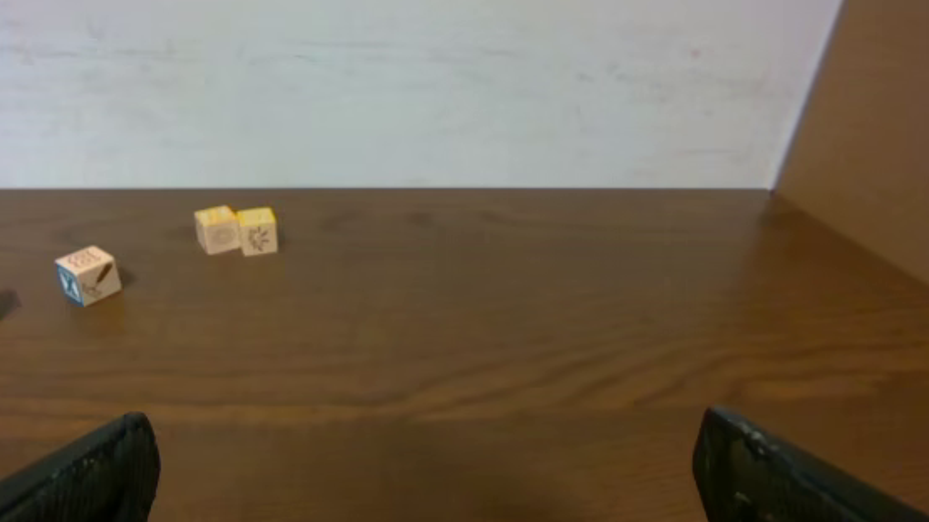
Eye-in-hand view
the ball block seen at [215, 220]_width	3.5 cm.
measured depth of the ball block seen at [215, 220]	46.1 cm.
